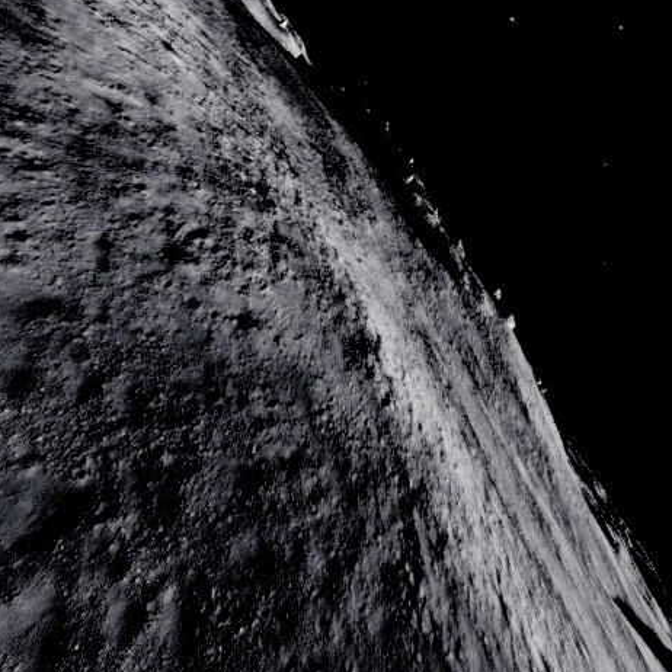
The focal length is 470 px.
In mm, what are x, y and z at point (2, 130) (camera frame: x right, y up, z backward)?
(-7918, 4947, -11387)

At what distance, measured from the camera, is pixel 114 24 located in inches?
774

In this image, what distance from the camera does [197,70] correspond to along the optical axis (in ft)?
88.9

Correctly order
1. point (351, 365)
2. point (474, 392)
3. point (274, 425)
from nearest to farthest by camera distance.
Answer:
1. point (274, 425)
2. point (351, 365)
3. point (474, 392)

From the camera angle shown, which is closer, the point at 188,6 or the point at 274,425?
the point at 274,425

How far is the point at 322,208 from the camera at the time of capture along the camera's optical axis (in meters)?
38.8

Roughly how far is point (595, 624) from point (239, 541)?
1665 inches

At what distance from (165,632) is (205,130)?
20.5m

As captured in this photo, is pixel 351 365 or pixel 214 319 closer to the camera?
pixel 214 319

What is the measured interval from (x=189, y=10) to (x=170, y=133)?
93.7 feet

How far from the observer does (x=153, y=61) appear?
69.6ft

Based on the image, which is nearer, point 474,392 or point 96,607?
point 96,607

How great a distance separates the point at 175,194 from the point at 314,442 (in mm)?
9647

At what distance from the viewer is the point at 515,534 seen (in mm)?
30376

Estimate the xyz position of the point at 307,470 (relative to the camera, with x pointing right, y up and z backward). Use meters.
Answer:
(-0.75, -3.70, -13.33)

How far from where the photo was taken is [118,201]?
13.5m

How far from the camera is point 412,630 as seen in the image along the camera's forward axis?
12738 millimetres

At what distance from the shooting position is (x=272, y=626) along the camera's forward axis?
9.59m

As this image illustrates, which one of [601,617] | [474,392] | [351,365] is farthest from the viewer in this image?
[474,392]

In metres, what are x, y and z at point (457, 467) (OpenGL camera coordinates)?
(6.92, -7.35, -26.38)

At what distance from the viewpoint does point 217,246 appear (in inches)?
652

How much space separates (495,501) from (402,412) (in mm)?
13104

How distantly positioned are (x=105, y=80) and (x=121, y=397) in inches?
501
